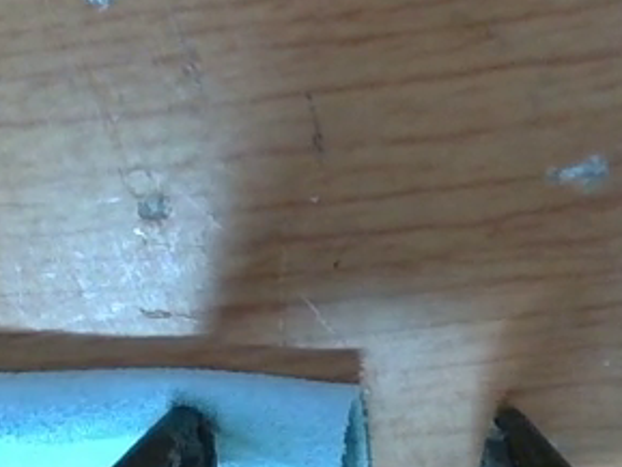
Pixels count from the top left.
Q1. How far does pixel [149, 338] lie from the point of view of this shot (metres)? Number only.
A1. 0.096

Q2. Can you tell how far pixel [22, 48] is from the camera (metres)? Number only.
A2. 0.079

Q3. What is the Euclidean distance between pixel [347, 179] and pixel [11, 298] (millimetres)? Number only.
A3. 42

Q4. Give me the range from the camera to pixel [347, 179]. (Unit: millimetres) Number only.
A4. 81

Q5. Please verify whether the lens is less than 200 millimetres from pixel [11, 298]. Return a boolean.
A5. True

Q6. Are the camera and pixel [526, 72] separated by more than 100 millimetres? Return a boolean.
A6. False

